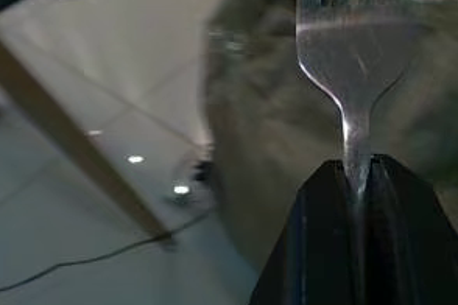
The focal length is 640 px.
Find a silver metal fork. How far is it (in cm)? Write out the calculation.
Location: (357, 33)
Opposite edges: (296, 27), (416, 27)
Size in the image = 416 − 296 = 120 px
True size ≈ 2.5 cm
Distance = focal length × true size ÷ size in the image = 640 × 2.5 ÷ 120 = 13.3 cm
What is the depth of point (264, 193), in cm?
72.4
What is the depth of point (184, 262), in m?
1.063
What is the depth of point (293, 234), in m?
0.084
